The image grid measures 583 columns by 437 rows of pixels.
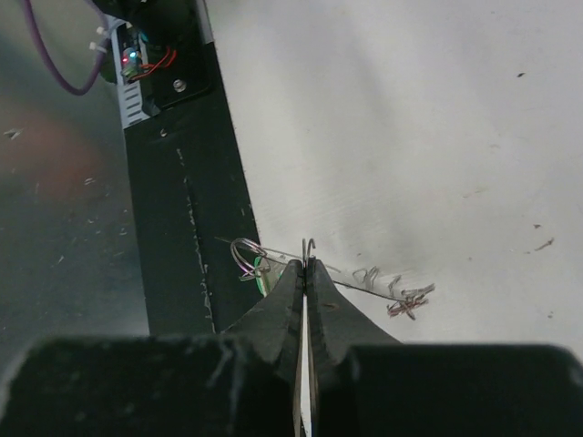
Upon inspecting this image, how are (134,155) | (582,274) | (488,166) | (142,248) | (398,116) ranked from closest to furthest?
(582,274) → (488,166) → (398,116) → (142,248) → (134,155)

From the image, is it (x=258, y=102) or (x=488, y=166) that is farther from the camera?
(x=258, y=102)

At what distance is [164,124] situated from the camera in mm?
440

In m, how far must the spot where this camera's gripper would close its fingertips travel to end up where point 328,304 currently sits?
0.051

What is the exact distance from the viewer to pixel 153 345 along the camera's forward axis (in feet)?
0.110

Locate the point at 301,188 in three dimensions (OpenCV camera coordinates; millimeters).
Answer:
(11, -29, 380)

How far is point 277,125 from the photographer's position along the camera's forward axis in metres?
0.403

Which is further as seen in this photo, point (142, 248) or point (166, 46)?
point (166, 46)

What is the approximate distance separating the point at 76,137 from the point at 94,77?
7.9 cm

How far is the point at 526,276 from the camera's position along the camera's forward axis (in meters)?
0.309

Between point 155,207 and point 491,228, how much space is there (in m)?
0.326

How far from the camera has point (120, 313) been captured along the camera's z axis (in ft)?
1.308

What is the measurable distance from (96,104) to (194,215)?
201 millimetres

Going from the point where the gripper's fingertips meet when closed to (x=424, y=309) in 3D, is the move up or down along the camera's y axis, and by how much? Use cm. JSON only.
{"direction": "down", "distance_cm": 5.7}

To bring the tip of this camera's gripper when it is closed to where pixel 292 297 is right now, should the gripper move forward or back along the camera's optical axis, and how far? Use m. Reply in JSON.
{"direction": "back", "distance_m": 0.043}

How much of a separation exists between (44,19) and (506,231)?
61.6 cm

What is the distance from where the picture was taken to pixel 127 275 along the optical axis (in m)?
0.407

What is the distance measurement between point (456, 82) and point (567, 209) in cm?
15.0

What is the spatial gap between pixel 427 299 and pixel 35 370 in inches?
12.89

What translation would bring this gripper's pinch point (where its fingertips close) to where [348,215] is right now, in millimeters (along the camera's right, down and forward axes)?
(47, -22, 212)

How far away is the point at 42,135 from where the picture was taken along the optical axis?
48.5cm

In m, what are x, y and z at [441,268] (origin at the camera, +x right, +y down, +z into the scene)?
(0.128, 0.042, 0.328)

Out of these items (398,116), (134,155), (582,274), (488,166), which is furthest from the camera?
(134,155)

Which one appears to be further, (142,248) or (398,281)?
(142,248)

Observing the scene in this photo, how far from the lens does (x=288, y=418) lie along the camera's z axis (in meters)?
0.059

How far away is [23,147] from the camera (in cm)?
48.8

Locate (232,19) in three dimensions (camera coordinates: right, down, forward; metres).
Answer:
(-0.067, -0.227, 0.452)
